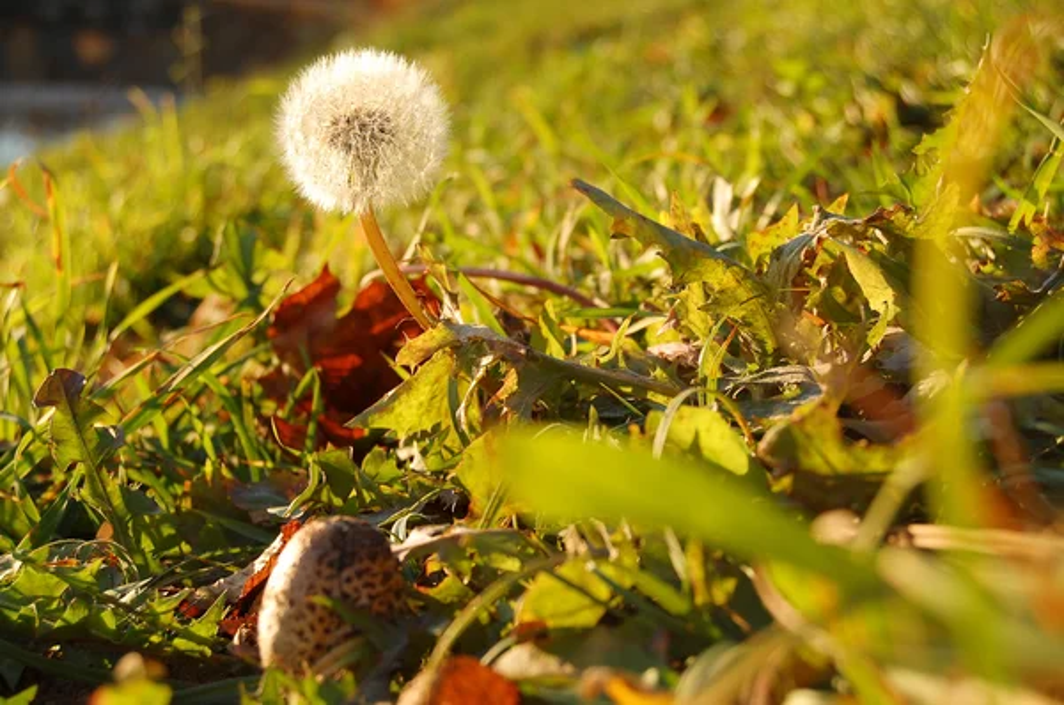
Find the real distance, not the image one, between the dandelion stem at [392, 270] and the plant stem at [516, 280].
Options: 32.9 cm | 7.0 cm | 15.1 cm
7.0 cm
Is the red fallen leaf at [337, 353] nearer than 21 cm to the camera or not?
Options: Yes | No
No
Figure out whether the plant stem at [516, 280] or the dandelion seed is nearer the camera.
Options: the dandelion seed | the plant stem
the dandelion seed
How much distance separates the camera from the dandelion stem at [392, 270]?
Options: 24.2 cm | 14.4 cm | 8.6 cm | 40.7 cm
40.7 cm
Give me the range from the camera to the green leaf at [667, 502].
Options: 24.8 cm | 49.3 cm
24.8 cm
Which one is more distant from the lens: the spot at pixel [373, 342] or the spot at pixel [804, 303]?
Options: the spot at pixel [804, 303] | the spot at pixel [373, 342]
the spot at pixel [373, 342]
